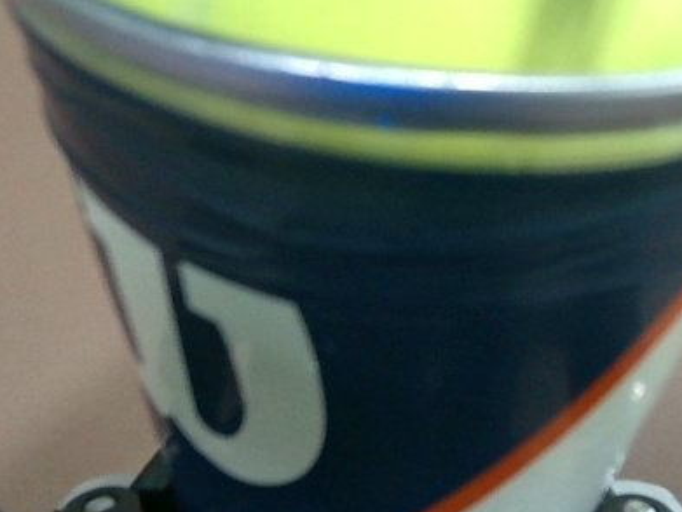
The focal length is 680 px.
Is the can at 382,300 less than 60 mm away from where the picture was taken? (yes/no) Answer: no
If you measured straight from pixel 449,504 to pixel 309,239 with a ruler, what would you get? Answer: about 38 mm
